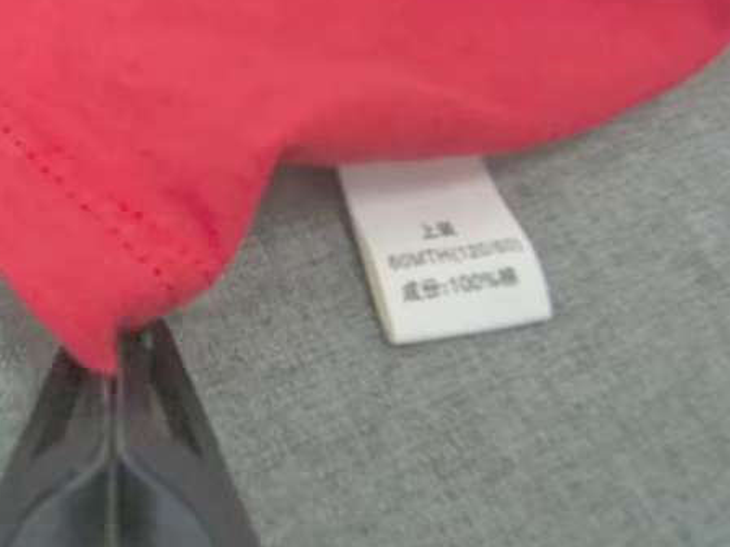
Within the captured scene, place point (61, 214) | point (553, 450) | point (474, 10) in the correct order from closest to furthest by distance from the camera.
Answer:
1. point (61, 214)
2. point (553, 450)
3. point (474, 10)

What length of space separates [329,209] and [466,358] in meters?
0.027

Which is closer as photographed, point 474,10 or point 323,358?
point 323,358

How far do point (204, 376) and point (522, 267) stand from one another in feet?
0.159

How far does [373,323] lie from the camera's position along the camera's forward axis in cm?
11.1

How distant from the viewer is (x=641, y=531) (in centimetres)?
11.5

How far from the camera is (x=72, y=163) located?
0.094 meters

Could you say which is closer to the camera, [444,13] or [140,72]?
[140,72]

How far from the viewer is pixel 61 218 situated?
0.089 metres

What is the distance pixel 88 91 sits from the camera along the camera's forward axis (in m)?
0.099

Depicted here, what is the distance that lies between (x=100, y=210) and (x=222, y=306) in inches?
0.82

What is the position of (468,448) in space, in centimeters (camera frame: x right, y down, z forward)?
(1.2, 2.2, 10.9)

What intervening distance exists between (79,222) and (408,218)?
48 mm

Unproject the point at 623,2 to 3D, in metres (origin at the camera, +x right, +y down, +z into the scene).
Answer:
(0.041, -0.045, 0.149)

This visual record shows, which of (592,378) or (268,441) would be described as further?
(592,378)

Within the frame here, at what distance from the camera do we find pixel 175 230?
3.74 inches

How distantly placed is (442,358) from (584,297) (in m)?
0.025

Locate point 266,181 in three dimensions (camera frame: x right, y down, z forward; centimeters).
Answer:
(-1.4, -1.3, 11.3)

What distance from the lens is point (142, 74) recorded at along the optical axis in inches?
4.03

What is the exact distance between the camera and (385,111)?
0.114 m

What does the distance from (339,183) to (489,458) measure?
0.041m

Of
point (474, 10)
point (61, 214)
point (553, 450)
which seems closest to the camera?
point (61, 214)

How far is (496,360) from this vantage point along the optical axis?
0.381ft
